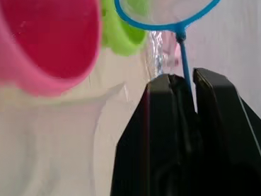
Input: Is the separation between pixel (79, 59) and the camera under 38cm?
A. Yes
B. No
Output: A
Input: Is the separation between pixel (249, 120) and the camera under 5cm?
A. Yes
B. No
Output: B
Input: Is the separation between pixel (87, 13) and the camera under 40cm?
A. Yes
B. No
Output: A
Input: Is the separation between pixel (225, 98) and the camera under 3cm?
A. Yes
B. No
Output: B
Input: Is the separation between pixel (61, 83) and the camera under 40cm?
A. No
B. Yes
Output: B
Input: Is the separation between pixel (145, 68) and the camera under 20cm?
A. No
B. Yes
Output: A
